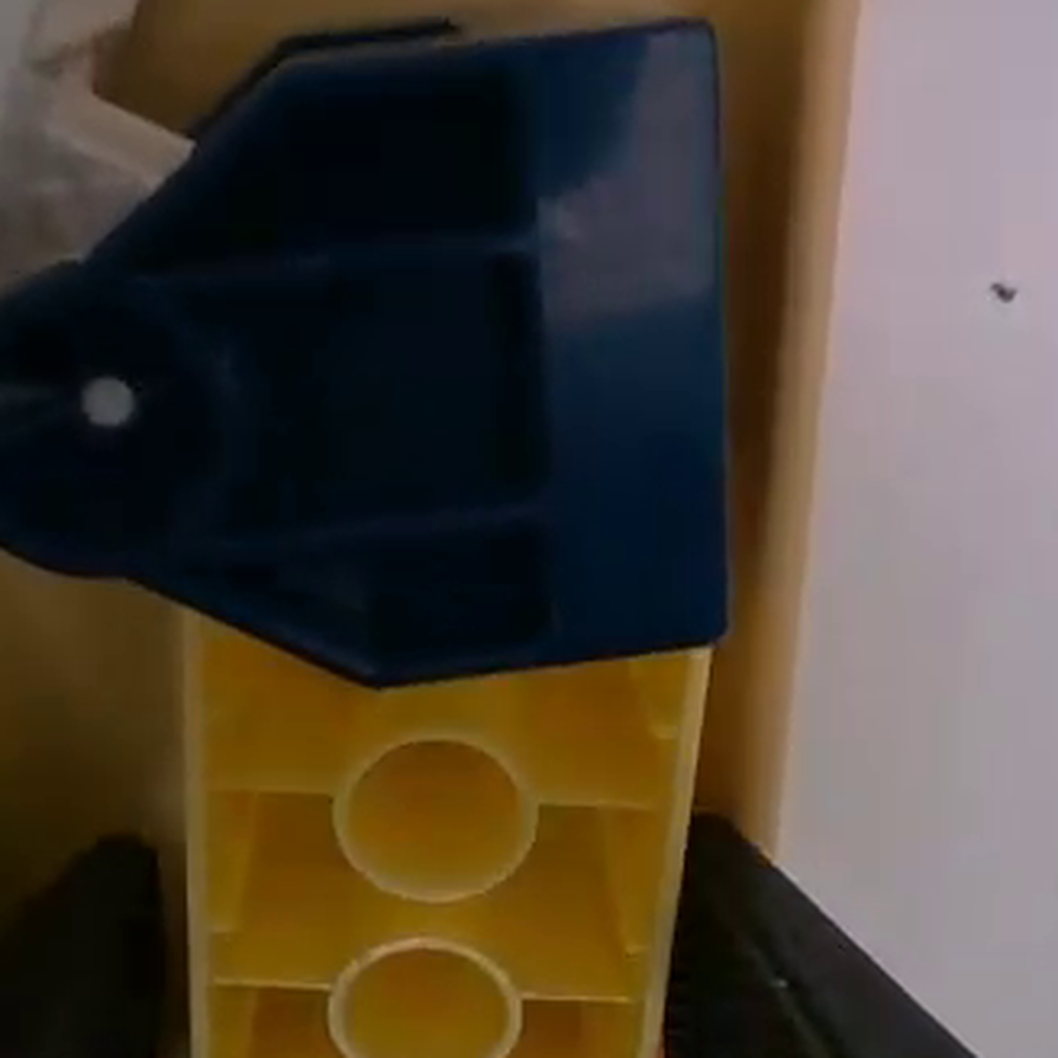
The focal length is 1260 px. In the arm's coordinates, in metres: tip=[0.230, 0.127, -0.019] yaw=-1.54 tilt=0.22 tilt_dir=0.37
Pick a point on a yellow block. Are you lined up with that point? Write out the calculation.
Yellow block: at (430, 949)
Going straight down, the gripper lands at: (414, 898)
Error right in the image: about 0.002 m
Error up in the image: about 0.003 m
Image right, in the arm's axes = (cos(yaw), sin(yaw)) = (cos(-1.54), sin(-1.54)) = (0.031, -1.000)
Image up, in the arm's axes = (-sin(yaw), cos(yaw)) = (1.000, 0.031)
Move = error right * image right + error up * image up = 0.002 * (0.031, -1.000) + 0.003 * (1.000, 0.031) = (0.003, -0.002) m
New position = tip + move = (0.230, 0.127) + (0.003, -0.002) = (0.233, 0.125) m
Distance to move = sqrt(0.003^2 + (-0.002)^2) = 0.004 m
Lined up (within 0.02 m)? 0.004 < 0.02, so yes
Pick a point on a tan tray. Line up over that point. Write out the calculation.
Tan tray: at (837, 4)
Going straight down, the gripper lands at: (414, 898)
Error right in the image: about 0.029 m
Error up in the image: about 0.064 m
Image right, in the arm's axes = (cos(yaw), sin(yaw)) = (cos(-1.54), sin(-1.54)) = (0.031, -1.000)
Image up, in the arm's axes = (-sin(yaw), cos(yaw)) = (1.000, 0.031)
Move = error right * image right + error up * image up = 0.029 * (0.031, -1.000) + 0.064 * (1.000, 0.031) = (0.065, -0.027) m
New position = tip + move = (0.230, 0.127) + (0.065, -0.027) = (0.295, 0.100) m
Distance to move = sqrt(0.065^2 + (-0.027)^2) = 0.070 m
Lined up before moving (within 0.02 m)? 0.070 >= 0.02, so no
